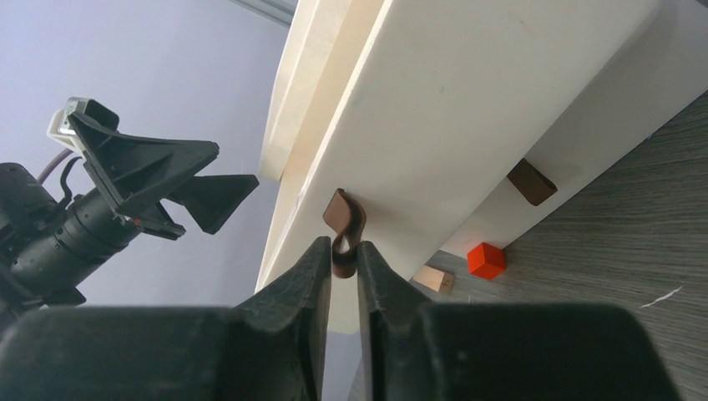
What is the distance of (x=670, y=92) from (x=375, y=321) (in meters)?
0.291

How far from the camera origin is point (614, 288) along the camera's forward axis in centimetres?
24.1

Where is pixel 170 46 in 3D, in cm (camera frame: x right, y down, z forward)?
(-31.0, -27.5, 62.0)

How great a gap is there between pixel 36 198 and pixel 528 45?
397 mm

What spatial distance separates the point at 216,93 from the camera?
63.5 cm

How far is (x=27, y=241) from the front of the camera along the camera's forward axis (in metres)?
0.312

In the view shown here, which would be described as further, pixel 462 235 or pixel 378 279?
pixel 462 235

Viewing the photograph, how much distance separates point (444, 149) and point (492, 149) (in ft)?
0.062

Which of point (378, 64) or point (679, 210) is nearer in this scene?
point (378, 64)

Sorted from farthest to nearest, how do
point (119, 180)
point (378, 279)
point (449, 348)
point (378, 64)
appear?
1. point (119, 180)
2. point (378, 64)
3. point (378, 279)
4. point (449, 348)

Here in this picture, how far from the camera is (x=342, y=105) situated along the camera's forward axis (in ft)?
0.461

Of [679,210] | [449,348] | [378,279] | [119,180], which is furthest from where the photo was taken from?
[119,180]

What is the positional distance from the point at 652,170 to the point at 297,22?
361mm

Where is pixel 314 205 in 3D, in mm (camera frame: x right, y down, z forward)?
(-17, 0, 171)

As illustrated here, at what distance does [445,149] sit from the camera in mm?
147

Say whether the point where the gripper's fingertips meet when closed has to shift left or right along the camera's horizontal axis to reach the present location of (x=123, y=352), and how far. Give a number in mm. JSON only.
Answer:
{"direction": "left", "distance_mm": 17}

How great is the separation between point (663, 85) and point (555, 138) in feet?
0.228

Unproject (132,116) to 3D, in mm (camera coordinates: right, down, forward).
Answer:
(-363, -148, 598)

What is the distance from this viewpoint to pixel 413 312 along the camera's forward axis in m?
0.076

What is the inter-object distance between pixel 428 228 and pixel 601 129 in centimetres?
18.6

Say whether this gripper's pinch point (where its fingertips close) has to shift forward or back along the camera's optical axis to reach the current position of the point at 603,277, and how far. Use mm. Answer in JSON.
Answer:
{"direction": "forward", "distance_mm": 102}

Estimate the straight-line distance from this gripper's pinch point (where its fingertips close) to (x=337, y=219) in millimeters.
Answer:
17

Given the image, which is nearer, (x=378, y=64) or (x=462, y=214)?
(x=378, y=64)

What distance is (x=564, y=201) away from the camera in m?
0.312

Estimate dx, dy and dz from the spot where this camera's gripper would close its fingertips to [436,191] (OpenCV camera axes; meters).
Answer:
(0.042, -0.024, 0.012)

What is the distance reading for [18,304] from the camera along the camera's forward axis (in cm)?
30.3

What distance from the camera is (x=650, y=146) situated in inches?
9.90
